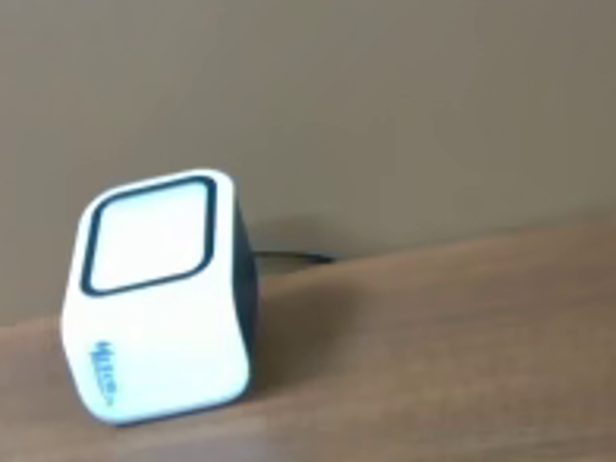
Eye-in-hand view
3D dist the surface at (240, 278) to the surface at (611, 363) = 19.4 cm
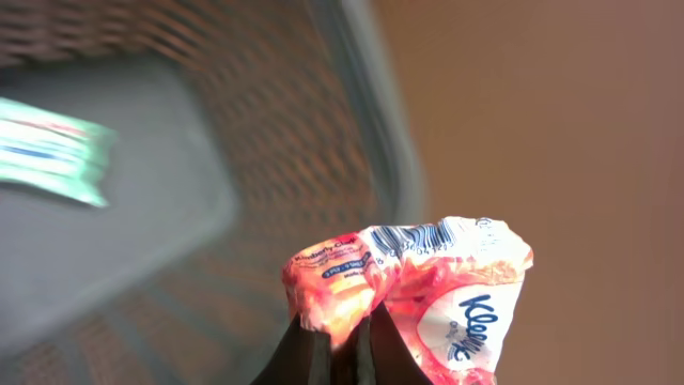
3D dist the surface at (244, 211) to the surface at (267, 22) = 22.1 cm
